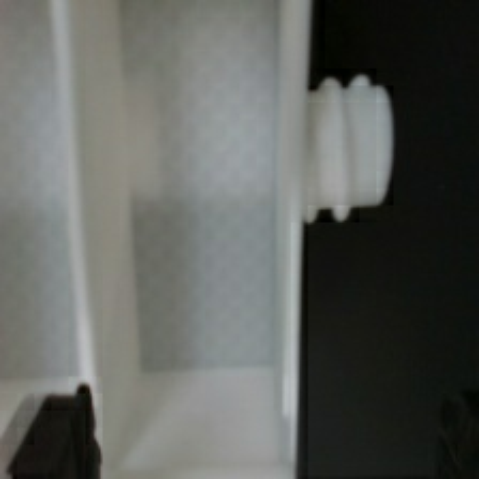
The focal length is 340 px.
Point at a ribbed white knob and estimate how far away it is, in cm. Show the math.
Pixel: (353, 148)
Edges: (308, 148), (392, 148)
Size in pixels = 392 − 308 = 84 px
Physical size ≈ 2.3 cm
Distance from the camera = focal length × physical size ÷ size in pixels = 340 × 2.3 ÷ 84 = 9.3 cm
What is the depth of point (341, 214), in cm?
10.1
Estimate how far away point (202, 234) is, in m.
0.139
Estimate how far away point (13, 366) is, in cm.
14.8
